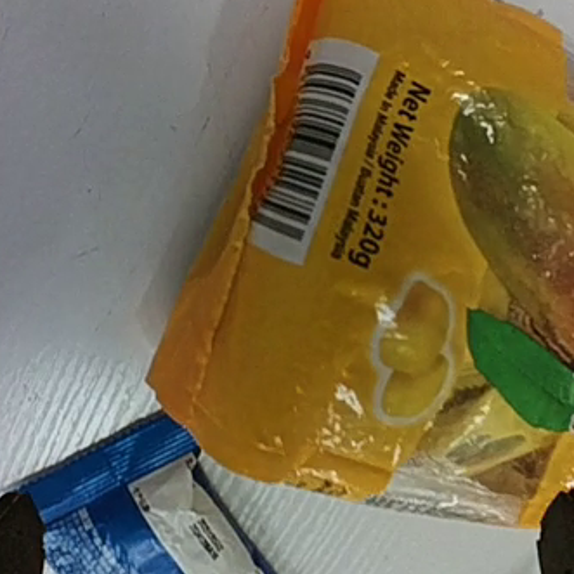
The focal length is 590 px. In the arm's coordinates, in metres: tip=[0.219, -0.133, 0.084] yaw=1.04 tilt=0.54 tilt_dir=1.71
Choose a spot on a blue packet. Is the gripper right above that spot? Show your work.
Blue packet: pixel (143, 540)
Going straight down, the gripper lands at: (237, 466)
Error right in the picture ~ -0.017 m
Error up in the picture ~ -0.046 m
Picture right, in the arm's axes = (cos(yaw), sin(yaw)) = (cos(1.04), sin(1.04)) = (0.506, 0.862)
Picture up, in the arm's axes = (-sin(yaw), cos(yaw)) = (-0.862, 0.506)
Move = error right * picture right + error up * picture up = -0.017 * (0.506, 0.862) + (-0.046) * (-0.862, 0.506) = (0.031, -0.038) m
Target = tip + move = (0.219, -0.133) + (0.031, -0.038) = (0.250, -0.171) m
Length of the move = sqrt(0.031**2 + (-0.038)**2) = 0.049 m
Lined up (within 0.02 m)? 0.049 >= 0.02, so no
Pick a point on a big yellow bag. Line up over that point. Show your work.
Big yellow bag: pixel (443, 297)
Going straight down, the gripper lands at: (237, 466)
Error right in the picture ~ 0.046 m
Error up in the picture ~ 0.034 m
Picture right, in the arm's axes = (cos(yaw), sin(yaw)) = (cos(1.04), sin(1.04)) = (0.506, 0.862)
Picture up, in the arm's axes = (-sin(yaw), cos(yaw)) = (-0.862, 0.506)
Move = error right * picture right + error up * picture up = 0.046 * (0.506, 0.862) + 0.034 * (-0.862, 0.506) = (-0.006, 0.057) m
Target = tip + move = (0.219, -0.133) + (-0.006, 0.057) = (0.213, -0.076) m
Length of the move = sqrt((-0.006)**2 + 0.057**2) = 0.057 m
Lined up before moving (within 0.02 m)? 0.057 >= 0.02, so no
